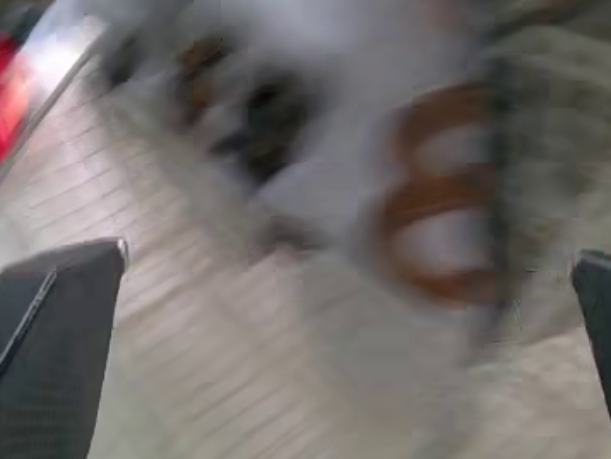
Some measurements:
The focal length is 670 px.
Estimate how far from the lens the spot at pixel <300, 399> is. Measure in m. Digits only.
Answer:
0.320
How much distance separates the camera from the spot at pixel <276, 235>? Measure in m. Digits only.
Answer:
0.189
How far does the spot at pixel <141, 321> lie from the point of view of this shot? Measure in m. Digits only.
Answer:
0.384
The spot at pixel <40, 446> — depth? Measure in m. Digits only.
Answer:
0.070
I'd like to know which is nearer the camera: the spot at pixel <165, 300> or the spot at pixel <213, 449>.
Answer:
spot at pixel <213, 449>
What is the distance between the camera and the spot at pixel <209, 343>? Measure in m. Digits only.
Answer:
0.361
